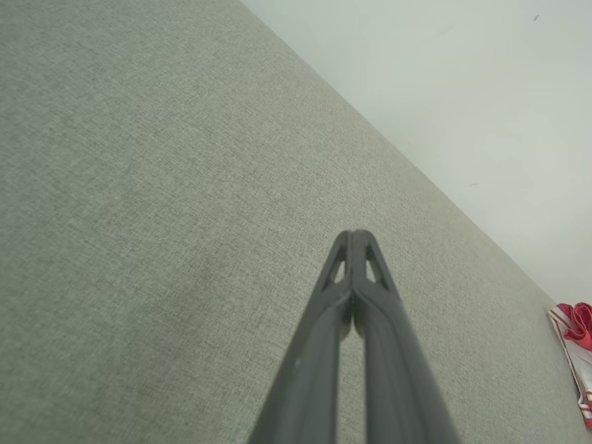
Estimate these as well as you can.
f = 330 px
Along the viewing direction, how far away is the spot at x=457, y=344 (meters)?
0.254
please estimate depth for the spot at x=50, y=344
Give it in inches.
5.2
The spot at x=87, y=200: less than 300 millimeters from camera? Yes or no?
yes
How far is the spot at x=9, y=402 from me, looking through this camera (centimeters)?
11.9
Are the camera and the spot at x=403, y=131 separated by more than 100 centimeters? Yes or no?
no
